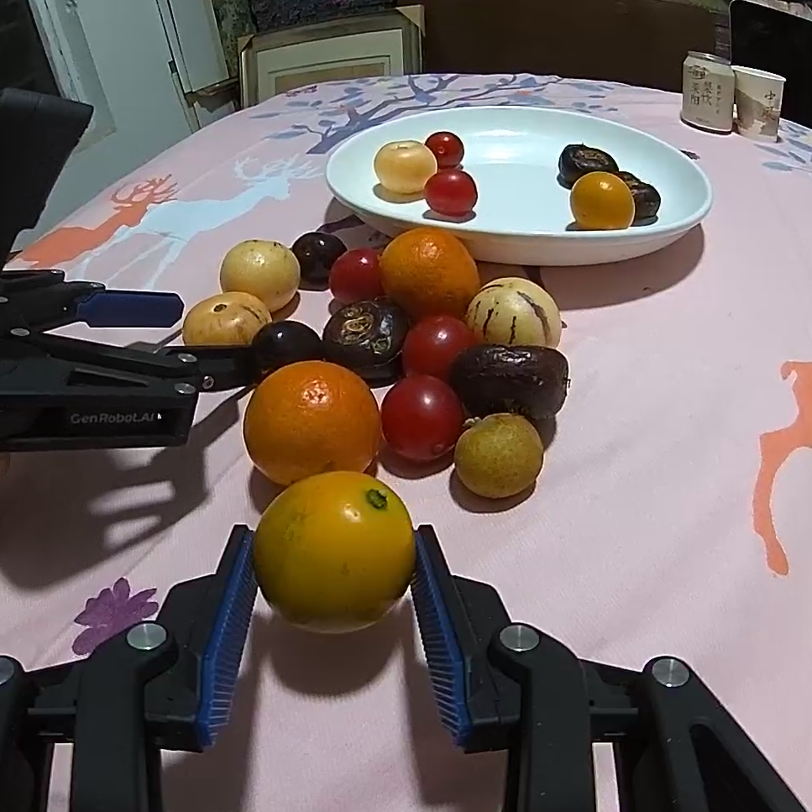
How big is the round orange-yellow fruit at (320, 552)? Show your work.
Real span ≈ 3.7 cm
Edges: (253, 552), (415, 552)
Apparent span = 415 − 253 = 162 px
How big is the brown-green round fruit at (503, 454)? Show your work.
Real span ≈ 2.9 cm
Edges: (458, 477), (539, 437)
Apparent span = √((539 − 458)² + (477 − 437)²) = 90 px
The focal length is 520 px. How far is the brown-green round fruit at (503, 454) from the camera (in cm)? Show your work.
Depth = focal length × real span ÷ apparent span = 520 × 2.9 ÷ 90 = 16.8 cm
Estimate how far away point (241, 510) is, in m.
0.18
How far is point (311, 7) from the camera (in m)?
1.35
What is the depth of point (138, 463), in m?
0.21
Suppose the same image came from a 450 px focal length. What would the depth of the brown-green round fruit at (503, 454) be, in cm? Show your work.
Depth = focal length × real span ÷ apparent span = 450 × 2.9 ÷ 90 = 14.5 cm
